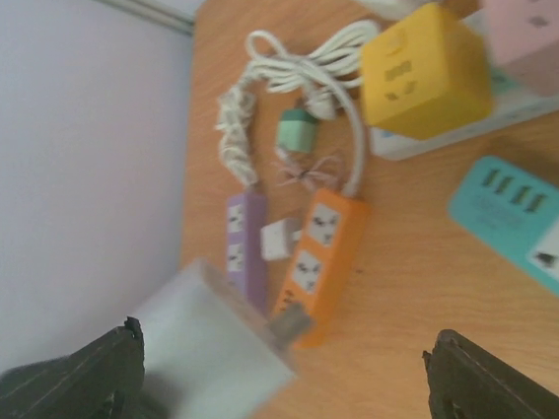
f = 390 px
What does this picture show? Colorful power strips, socket blocks and white cords are spread on a wooden-looking surface, with dark gripper fingers at the bottom edge.
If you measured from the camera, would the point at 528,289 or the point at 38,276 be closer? the point at 528,289
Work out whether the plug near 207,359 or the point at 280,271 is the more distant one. the point at 280,271
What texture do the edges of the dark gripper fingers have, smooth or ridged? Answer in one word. Ridged
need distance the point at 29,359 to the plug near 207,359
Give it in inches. approx. 24.7 inches
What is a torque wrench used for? It is used to tighten a bolt or nut to a specific torque.
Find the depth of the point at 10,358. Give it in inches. approx. 22.8 inches
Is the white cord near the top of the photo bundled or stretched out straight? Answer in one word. Bundled
